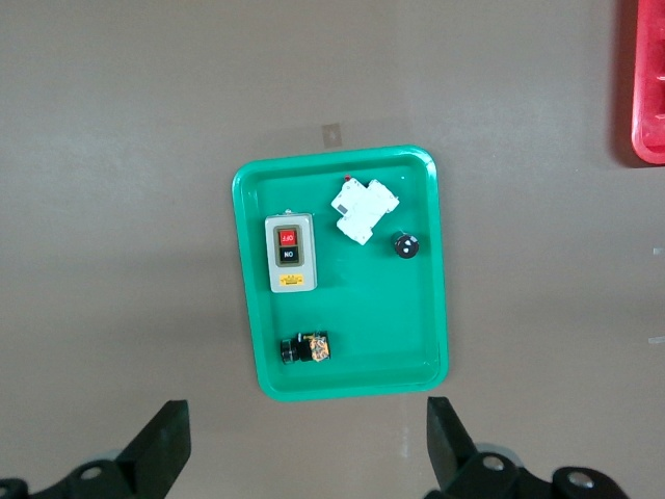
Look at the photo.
In this photo, of the spot at [137, 467] and the spot at [557, 424], the one closer to the camera is the spot at [137, 467].
Relative to the camera, the spot at [362, 483] sits at a depth of 61.3 cm.
Relative to the camera, the spot at [424, 71] sits at a depth of 51.5 cm.
The distance from the spot at [557, 424] to the green tray seen at [343, 386] is 32.3 cm.
